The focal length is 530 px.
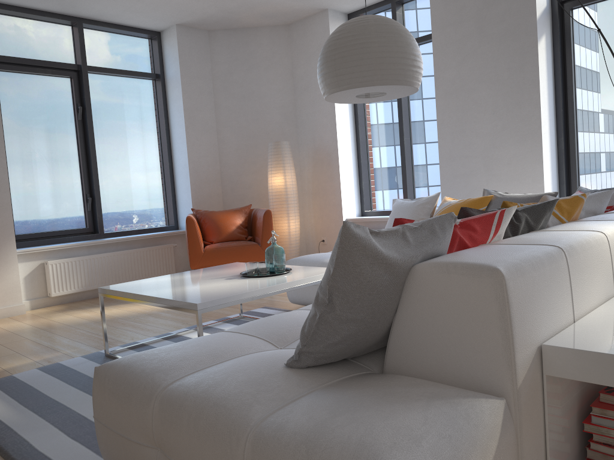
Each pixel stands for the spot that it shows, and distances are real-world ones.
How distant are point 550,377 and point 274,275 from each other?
79.7 inches

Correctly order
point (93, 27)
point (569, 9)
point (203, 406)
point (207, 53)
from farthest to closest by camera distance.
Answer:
point (207, 53)
point (93, 27)
point (569, 9)
point (203, 406)

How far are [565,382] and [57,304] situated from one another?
16.6ft

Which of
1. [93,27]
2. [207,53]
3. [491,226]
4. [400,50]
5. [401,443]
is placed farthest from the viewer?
[207,53]

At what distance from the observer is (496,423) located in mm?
1220

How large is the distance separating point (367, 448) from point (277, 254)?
234 centimetres

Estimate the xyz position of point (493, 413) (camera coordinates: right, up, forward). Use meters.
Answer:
(0.43, -0.43, 1.23)

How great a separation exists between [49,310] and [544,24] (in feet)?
17.1

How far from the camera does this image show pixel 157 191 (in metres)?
6.51

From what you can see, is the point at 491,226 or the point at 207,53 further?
the point at 207,53

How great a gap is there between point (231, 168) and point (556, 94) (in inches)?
145

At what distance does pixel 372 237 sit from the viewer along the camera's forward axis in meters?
1.39

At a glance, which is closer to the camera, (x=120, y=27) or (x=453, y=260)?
(x=453, y=260)

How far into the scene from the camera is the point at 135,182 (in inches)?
248

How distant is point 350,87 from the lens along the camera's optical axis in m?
2.82

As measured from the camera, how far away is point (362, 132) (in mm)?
6376

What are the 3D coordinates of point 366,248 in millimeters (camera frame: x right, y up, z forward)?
(151, -48, 1347)

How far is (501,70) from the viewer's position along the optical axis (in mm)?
4725

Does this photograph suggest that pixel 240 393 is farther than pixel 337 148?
No

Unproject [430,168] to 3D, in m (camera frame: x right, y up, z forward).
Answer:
(1.36, 0.68, 5.85)

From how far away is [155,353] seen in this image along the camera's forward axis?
178 centimetres

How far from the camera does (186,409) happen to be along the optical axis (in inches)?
55.3

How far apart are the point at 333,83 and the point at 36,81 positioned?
4.04 m
